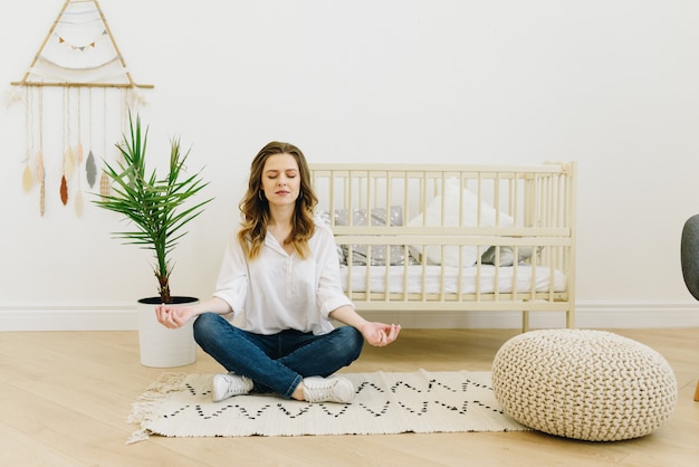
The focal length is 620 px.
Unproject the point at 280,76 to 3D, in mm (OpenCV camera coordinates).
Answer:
(-326, -745, 2932)

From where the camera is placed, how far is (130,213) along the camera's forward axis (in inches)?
88.2

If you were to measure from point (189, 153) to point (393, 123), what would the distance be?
98 centimetres

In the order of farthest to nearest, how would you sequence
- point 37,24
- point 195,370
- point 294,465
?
point 37,24 → point 195,370 → point 294,465

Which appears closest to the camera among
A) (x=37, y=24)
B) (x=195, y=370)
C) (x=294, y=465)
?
(x=294, y=465)

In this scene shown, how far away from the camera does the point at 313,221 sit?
200cm

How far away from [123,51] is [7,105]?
0.59 metres

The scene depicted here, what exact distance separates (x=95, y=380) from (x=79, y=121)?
4.49 feet

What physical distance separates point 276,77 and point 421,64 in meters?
0.70

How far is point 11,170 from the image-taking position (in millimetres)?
2865

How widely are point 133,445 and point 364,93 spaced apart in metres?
1.98

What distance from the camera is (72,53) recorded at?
2.86 meters

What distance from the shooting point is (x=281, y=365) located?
1.80m

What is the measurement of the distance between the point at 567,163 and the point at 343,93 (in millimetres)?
1105

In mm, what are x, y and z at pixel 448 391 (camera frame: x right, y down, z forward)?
(308, 492, 1925)

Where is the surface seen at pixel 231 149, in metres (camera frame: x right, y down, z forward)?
(-0.56, -0.40, 2.92)

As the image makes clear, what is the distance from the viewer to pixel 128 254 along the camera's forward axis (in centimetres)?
293

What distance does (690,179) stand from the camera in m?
3.09

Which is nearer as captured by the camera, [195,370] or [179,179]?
[195,370]

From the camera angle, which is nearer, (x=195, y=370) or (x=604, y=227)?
(x=195, y=370)

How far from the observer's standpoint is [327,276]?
6.47ft

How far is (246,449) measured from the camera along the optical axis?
145 centimetres

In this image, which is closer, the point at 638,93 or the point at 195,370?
the point at 195,370
